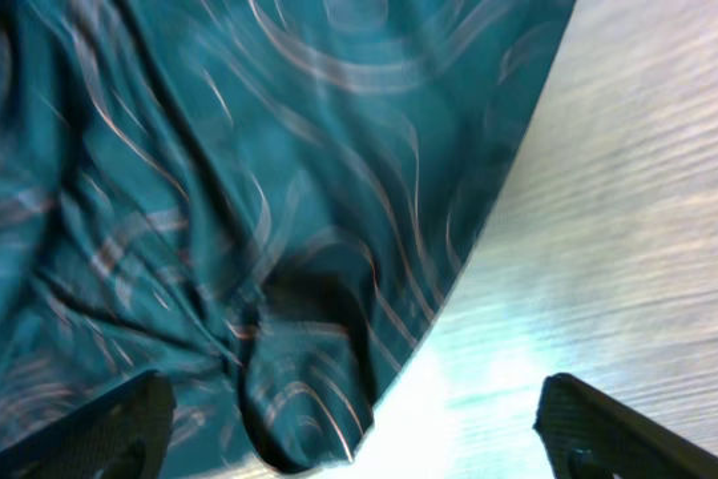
Centering the claw on the dark garment @ (221, 161) means moving it 0.063 metres left and 0.020 metres up.
The z-distance from the camera to the dark garment @ (221, 161) is 0.200 metres.
